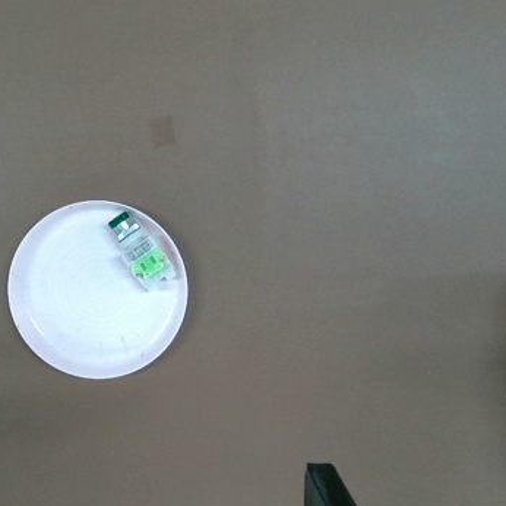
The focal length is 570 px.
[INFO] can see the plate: yes
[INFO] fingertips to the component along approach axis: 41 cm
